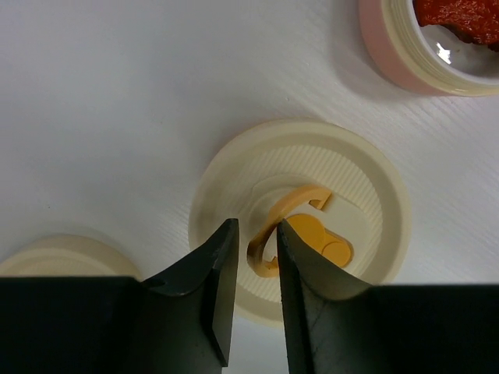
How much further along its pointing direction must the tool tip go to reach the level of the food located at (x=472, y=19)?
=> 9.5 centimetres.
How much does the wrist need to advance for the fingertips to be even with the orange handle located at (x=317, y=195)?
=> 1.3 centimetres.
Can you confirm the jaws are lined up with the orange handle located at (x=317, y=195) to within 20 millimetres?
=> No.
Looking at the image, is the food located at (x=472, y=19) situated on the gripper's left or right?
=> Right.
